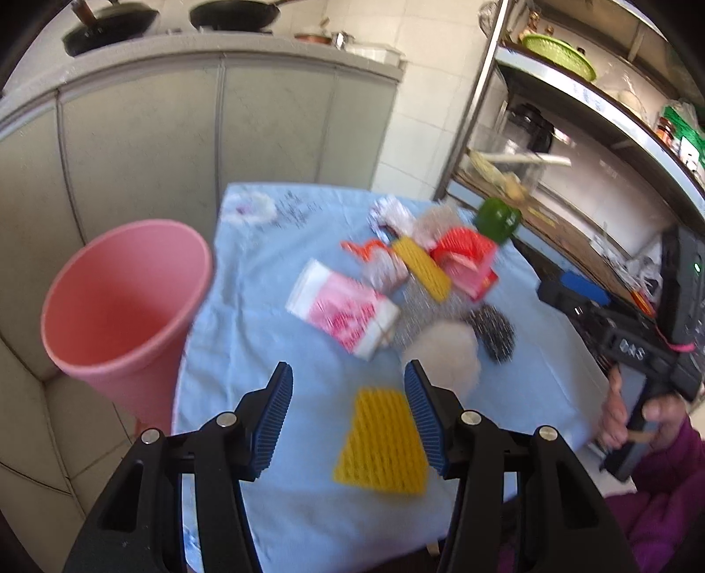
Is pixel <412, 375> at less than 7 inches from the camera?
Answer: Yes.
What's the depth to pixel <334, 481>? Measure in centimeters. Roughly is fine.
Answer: Looks like 15 centimeters.
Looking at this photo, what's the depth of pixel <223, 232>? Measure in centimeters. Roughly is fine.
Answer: Looks like 29 centimeters.
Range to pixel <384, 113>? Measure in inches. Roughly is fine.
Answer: 37 inches or so.
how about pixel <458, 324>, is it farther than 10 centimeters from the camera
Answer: Yes.
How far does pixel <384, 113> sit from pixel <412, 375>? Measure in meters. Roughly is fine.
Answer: Roughly 1.16 meters.
